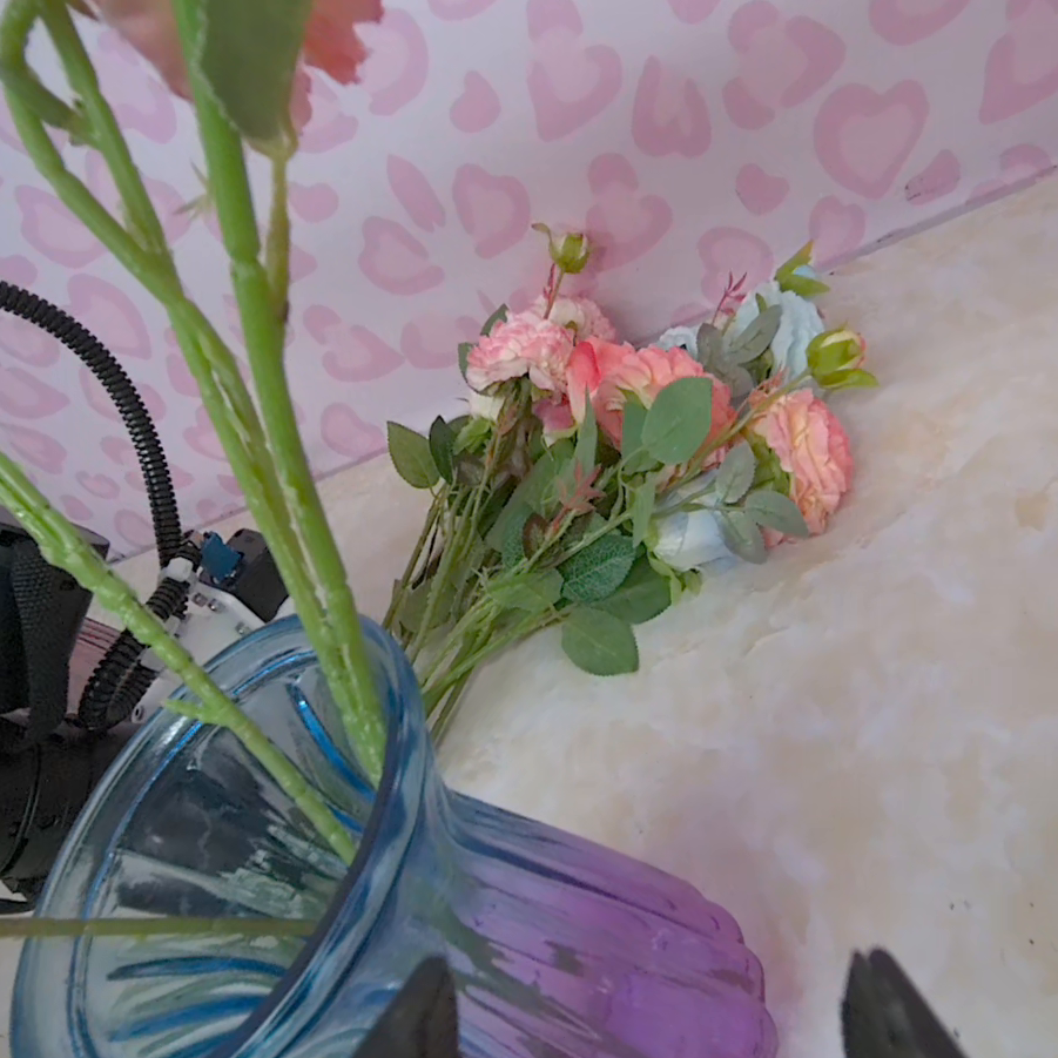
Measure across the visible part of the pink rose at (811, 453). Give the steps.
Real size ≈ 5.7 cm
Edges: (780, 398), (840, 503)
Size in pixels = √((840 - 780)² + (503 - 398)²) = 121 px
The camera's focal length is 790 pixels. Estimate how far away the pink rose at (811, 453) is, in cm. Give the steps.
Depth = focal length · real size / size in pixels = 790 · 5.7 / 121 = 37.2 cm
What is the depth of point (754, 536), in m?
0.405
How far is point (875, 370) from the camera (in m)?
0.473
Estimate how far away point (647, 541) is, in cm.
42.7
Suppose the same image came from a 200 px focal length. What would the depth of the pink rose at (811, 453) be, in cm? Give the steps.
Depth = focal length · real size / size in pixels = 200 · 5.7 / 121 = 9.4 cm
